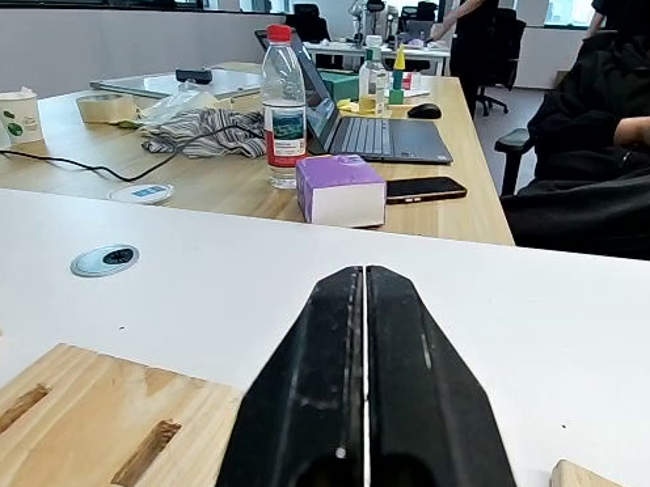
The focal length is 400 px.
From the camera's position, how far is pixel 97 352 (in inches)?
10.58

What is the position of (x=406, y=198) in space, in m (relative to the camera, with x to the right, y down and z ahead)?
(0.119, -0.065, 0.570)

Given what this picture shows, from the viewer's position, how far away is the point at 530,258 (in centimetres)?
40.1

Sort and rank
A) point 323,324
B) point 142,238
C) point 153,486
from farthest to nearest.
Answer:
point 142,238 → point 153,486 → point 323,324

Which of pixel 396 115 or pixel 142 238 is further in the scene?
pixel 396 115

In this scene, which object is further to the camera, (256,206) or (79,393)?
(256,206)

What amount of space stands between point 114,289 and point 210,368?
0.138 meters

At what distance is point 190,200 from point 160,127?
0.872 feet

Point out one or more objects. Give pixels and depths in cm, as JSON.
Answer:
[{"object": "board", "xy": [50, 448], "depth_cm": 21.1}]

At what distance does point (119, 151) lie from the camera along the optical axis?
766 mm

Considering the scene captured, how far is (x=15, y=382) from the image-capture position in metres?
0.250

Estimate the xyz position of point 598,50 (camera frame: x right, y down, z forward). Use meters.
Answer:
(0.699, -0.495, 0.991)

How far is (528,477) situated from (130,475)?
20.6 cm

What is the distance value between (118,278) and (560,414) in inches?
14.58

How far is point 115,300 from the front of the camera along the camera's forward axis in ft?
1.142

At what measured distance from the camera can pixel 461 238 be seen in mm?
484

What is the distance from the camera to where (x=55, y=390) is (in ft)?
0.797

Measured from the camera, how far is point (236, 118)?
79.9 centimetres
